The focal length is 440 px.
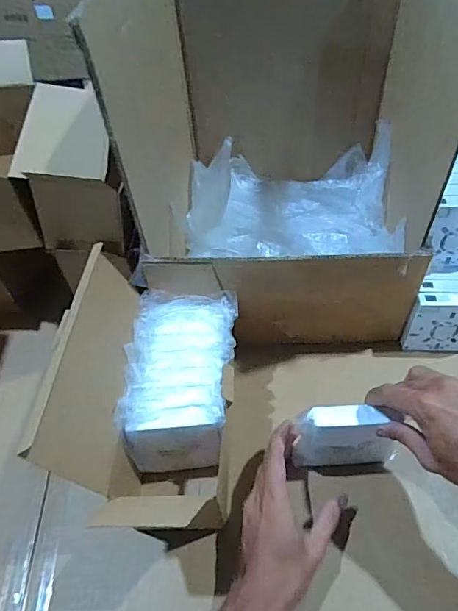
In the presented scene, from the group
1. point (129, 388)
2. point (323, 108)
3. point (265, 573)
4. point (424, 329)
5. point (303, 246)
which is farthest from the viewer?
point (323, 108)

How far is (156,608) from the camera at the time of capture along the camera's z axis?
14.94 inches

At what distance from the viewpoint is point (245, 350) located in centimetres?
54.0

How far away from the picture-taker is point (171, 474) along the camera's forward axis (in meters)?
0.460

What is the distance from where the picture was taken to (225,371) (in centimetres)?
42.7

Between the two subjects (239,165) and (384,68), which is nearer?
(384,68)

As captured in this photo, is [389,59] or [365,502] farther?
[389,59]

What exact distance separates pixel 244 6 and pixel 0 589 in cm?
67.8

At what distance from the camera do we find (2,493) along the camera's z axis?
455 mm

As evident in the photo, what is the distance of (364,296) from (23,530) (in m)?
0.425

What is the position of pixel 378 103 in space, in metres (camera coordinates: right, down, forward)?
(0.214, -0.283, 0.615)

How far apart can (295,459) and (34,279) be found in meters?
0.459

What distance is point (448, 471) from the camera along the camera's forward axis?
31.5 centimetres

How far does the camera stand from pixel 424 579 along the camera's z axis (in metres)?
0.372

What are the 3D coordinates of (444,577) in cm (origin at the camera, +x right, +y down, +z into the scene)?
(19.8, 25.0, 36.9)

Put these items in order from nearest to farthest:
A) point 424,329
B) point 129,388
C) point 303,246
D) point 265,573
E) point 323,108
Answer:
1. point 265,573
2. point 129,388
3. point 424,329
4. point 303,246
5. point 323,108

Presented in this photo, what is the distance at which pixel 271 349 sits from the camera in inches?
22.06

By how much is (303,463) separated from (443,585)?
0.164 metres

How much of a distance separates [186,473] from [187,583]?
0.342ft

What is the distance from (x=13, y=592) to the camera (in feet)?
1.299

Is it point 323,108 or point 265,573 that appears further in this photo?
point 323,108

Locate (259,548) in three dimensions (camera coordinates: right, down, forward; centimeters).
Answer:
(2.6, 20.2, 34.9)

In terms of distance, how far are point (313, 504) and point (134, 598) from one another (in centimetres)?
18.4
